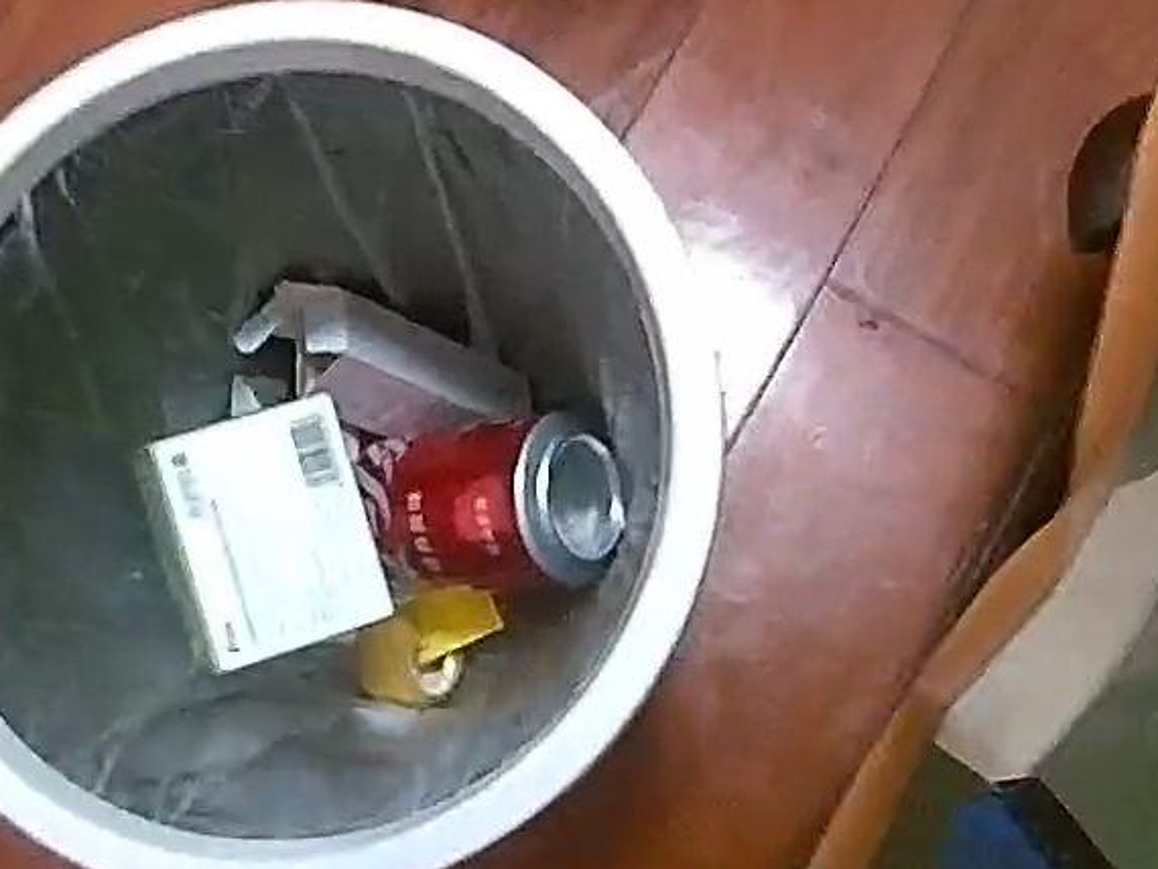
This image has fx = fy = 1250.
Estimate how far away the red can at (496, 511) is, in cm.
45.7
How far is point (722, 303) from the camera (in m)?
0.59
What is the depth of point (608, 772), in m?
0.56
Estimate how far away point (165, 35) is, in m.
0.36
